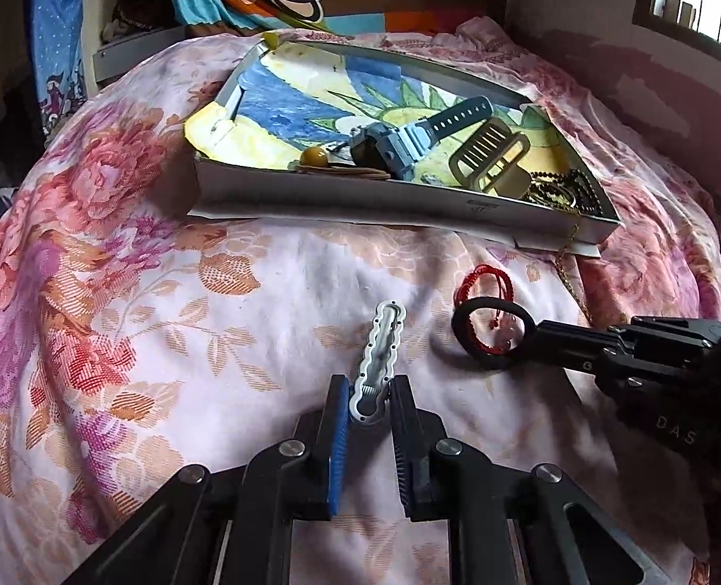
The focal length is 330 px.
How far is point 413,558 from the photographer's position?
0.289 feet

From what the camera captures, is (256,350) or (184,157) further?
(184,157)

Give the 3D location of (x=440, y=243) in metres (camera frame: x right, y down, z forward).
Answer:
(0.047, -0.029, 0.187)

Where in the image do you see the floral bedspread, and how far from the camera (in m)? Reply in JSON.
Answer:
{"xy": [160, 304], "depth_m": 0.129}

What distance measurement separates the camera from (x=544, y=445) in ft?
0.394

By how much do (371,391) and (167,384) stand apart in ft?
0.264

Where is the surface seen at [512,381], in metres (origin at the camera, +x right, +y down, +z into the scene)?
(0.077, 0.044, 0.149)

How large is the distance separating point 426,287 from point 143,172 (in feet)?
0.727

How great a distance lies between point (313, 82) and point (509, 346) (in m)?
0.310

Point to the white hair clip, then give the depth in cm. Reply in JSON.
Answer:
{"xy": [380, 352], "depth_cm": 12.5}

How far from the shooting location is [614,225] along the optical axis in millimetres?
215

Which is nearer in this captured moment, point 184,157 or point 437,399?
point 437,399

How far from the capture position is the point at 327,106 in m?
0.269

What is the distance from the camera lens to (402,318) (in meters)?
0.136

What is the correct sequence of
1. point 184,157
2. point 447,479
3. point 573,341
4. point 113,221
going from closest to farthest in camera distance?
point 447,479 < point 573,341 < point 113,221 < point 184,157

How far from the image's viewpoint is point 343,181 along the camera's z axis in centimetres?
17.6

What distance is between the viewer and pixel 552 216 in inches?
8.18

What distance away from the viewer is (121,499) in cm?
6.8

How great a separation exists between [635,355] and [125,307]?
0.261 metres
